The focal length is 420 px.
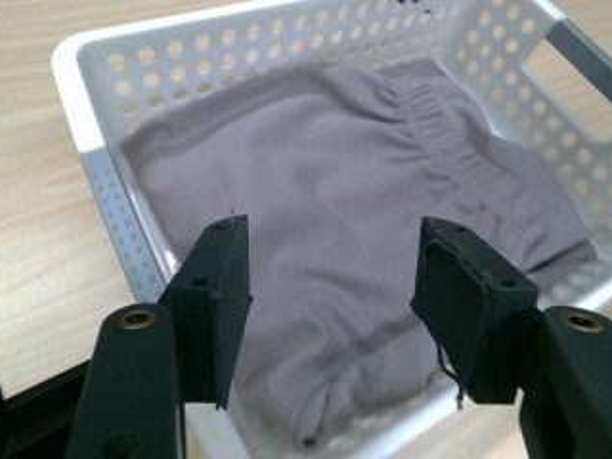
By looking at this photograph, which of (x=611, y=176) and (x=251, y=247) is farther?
(x=611, y=176)

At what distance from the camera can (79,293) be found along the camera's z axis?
213 millimetres

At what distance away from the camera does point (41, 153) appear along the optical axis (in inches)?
9.70

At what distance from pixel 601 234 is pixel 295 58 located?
23.4 cm

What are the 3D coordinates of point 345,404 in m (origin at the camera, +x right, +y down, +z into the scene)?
(0.018, 0.079, 0.188)

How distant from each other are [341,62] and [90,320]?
0.213 m

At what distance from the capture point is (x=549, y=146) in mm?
296

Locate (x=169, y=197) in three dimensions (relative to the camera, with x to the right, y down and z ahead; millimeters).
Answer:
(-79, -18, 237)

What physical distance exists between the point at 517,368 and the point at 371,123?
0.214m

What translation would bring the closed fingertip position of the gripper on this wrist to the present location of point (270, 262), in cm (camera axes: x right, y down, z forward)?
(-2.6, 1.0, 10.2)

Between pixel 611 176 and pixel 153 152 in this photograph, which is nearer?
pixel 153 152

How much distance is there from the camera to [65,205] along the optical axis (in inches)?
9.21

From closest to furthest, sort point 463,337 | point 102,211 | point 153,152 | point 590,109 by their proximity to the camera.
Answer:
point 463,337 < point 102,211 < point 153,152 < point 590,109

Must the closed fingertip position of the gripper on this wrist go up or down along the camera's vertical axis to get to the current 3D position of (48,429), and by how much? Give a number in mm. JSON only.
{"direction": "down", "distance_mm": 22}

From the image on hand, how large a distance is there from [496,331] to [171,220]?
193 millimetres

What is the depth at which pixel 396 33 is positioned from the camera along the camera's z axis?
0.293 meters

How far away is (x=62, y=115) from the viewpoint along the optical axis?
0.262 metres

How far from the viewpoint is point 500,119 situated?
12.70 inches

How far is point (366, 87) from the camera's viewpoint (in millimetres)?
269

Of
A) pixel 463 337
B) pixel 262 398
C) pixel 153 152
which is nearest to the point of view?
pixel 463 337

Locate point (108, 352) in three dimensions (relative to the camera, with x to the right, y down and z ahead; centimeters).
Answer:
(-3.0, 1.9, 6.2)

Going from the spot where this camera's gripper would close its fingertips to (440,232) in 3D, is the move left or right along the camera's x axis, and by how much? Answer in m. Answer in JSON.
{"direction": "right", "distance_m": 0.023}

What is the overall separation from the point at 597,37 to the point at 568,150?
217 mm

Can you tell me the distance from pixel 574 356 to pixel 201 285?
0.062 meters

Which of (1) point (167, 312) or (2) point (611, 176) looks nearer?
(1) point (167, 312)

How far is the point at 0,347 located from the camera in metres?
0.195

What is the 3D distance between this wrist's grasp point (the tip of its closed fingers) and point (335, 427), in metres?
0.107
